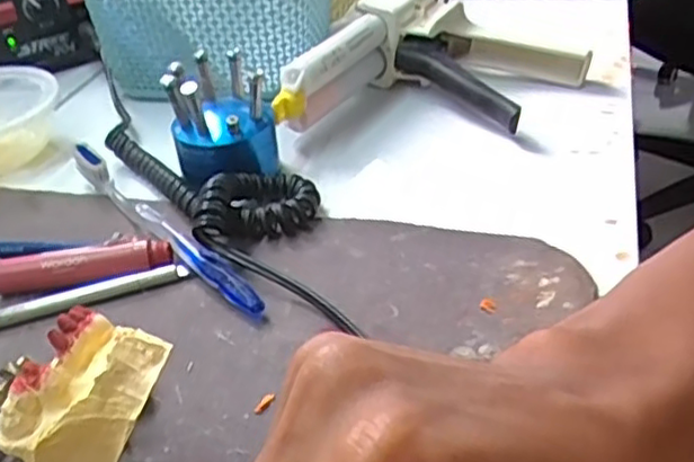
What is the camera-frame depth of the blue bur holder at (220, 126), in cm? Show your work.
Edge pixels: (203, 49), (229, 172)
Real size parallel to the image plane ≈ 7.2 cm
Size in pixels = √((229 - 203)² + (172 - 49)²) = 126 px
Focal length ≈ 740 px
Distance = focal length × real size / size in pixels = 740 × 7.2 / 126 = 42.3 cm
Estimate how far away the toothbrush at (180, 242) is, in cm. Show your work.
Edge pixels: (73, 154), (264, 315)
Real size parallel to the image plane ≈ 13.1 cm
Size in pixels = √((264 - 73)² + (315 - 154)²) = 250 px
Distance = focal length × real size / size in pixels = 740 × 13.1 / 250 = 38.8 cm
